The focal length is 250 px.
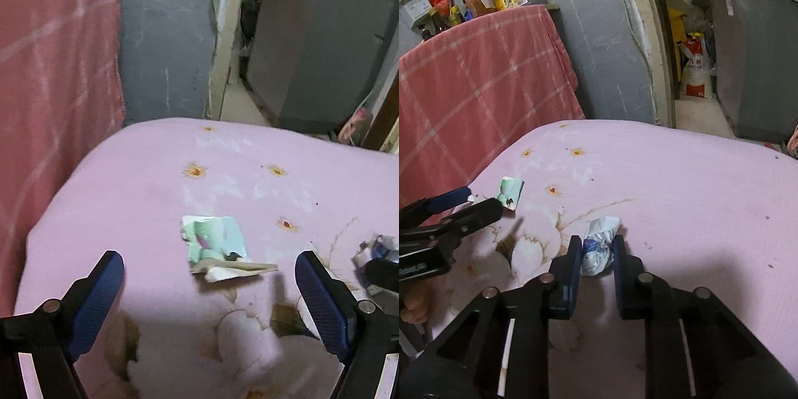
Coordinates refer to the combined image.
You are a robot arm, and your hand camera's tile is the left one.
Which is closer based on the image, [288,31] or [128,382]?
[128,382]

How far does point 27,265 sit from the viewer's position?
0.13 metres

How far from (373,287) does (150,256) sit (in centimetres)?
15.0

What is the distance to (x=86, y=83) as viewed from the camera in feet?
0.89

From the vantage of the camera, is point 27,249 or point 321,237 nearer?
point 27,249

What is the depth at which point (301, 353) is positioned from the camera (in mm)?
106

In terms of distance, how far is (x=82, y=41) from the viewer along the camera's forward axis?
0.23m

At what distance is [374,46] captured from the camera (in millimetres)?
750

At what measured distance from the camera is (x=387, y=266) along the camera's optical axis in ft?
0.40

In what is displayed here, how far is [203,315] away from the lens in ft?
0.38

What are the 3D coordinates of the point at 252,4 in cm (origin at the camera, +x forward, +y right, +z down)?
(107.4, 29.1, -109.0)

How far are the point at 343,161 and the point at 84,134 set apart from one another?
1.003ft

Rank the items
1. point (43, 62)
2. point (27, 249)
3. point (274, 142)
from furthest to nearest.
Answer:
point (274, 142) → point (43, 62) → point (27, 249)

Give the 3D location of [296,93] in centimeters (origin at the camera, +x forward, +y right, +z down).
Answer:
(95.2, 41.2, -45.2)

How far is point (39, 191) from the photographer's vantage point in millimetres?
189

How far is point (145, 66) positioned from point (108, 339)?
0.54 meters

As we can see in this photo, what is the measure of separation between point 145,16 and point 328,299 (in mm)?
546
